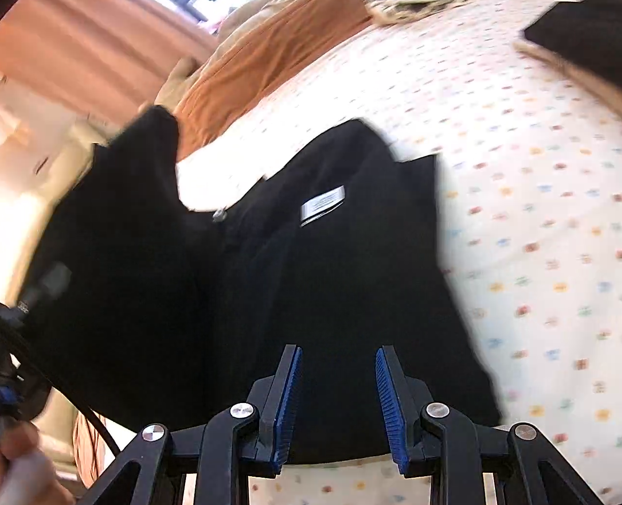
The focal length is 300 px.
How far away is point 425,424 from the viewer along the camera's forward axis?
6.3cm

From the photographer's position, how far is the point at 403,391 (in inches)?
2.98

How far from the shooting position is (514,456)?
1.80 inches

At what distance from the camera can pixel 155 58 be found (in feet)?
4.16

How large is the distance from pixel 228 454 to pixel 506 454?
65 mm

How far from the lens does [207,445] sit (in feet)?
0.19

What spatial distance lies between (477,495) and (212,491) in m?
0.05

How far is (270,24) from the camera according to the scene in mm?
580

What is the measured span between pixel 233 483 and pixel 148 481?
0.02 metres

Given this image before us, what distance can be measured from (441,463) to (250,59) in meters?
0.79

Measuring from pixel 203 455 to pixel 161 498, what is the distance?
1.6cm

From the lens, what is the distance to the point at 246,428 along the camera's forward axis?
0.07 m

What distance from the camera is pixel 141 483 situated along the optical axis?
43 millimetres

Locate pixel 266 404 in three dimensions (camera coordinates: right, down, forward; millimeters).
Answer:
(-13, 41, 74)

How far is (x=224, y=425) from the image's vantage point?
0.217 ft

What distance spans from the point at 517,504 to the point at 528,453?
0.043 feet

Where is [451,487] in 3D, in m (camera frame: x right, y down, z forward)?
(0.027, 0.046, 0.042)

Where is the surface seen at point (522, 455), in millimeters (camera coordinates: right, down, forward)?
(46, 44, 44)
